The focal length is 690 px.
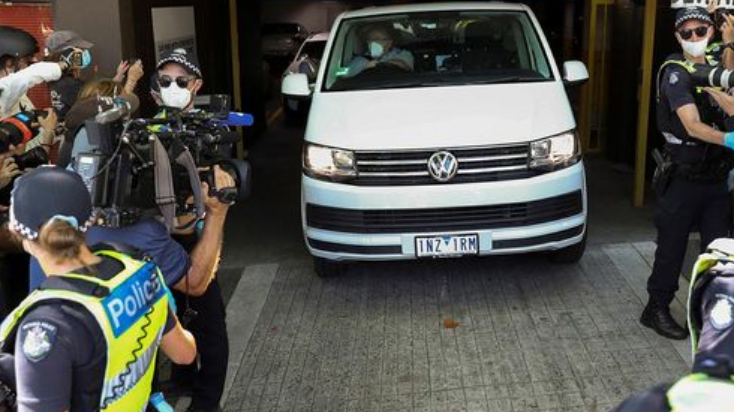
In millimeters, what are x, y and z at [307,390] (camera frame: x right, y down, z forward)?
(-317, 1013, 3946)

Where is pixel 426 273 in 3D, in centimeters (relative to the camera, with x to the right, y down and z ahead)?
(46, 51, 532)

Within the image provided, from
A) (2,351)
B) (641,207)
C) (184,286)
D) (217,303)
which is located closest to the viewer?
(2,351)

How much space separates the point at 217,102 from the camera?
3.31 meters

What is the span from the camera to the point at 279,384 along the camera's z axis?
13.2 feet

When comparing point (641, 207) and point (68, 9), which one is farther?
point (641, 207)

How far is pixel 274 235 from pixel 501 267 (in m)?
2.19

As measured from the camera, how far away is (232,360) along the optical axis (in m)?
4.33

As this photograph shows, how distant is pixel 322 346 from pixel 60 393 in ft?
8.62

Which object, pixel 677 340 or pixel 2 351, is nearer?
pixel 2 351

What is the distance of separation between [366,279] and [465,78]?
5.60 feet

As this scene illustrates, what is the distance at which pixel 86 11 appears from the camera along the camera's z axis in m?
5.45

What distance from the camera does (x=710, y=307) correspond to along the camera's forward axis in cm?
187

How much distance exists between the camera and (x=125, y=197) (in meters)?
2.69

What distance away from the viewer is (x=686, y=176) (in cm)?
405

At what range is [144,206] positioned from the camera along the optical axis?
2937 millimetres

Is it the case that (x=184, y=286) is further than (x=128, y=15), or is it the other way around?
(x=128, y=15)

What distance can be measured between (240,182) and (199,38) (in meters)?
5.30

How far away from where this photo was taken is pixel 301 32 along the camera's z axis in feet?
44.2

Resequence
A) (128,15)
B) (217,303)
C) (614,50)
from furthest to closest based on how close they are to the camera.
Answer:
(614,50) → (128,15) → (217,303)

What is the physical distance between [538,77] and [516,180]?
3.53ft

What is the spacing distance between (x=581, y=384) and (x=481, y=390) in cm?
55

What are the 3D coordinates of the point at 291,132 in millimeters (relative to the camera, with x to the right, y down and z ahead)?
(-1193, -1182, 11270)
